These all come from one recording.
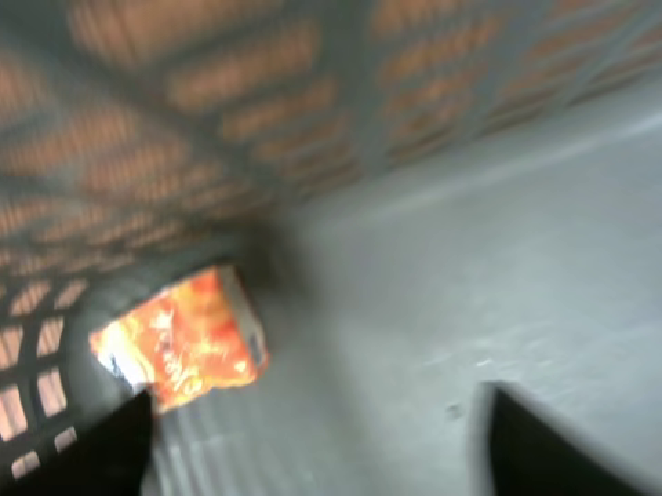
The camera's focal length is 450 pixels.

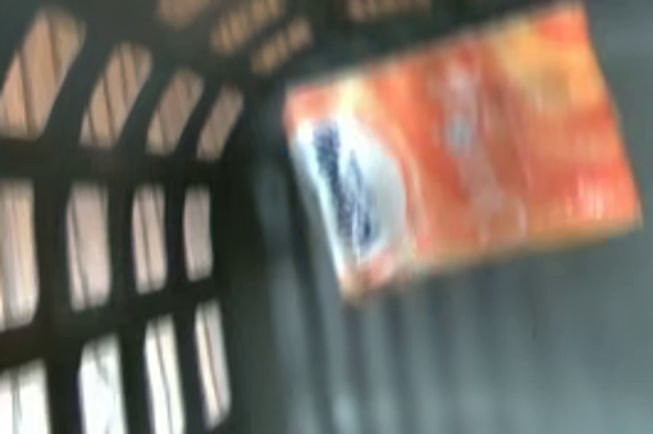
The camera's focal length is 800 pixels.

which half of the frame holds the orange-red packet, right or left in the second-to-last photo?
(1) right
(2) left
(2) left
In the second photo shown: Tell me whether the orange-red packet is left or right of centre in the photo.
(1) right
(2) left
(1) right
